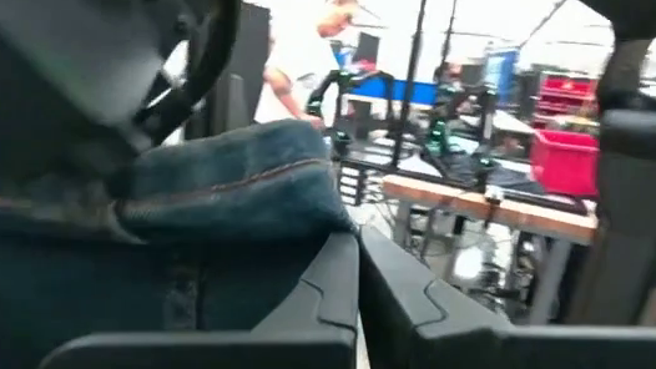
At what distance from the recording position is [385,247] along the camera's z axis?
8.9 cm

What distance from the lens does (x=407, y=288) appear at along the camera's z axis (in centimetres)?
7.0

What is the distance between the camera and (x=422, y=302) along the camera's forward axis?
6.5cm

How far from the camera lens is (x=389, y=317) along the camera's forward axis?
0.233ft

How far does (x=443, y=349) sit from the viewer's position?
2.02 inches

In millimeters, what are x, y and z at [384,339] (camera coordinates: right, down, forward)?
(11, 29, 75)

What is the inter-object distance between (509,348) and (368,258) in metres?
0.048

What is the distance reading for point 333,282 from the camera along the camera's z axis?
0.072 meters

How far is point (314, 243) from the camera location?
11.7 cm

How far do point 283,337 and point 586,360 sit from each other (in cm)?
2.5

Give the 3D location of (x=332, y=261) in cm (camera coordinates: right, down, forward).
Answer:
(0.1, 1.5, 8.1)

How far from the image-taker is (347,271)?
77 millimetres

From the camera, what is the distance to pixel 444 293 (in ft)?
0.224

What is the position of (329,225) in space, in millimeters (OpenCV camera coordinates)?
(0, 11, 112)
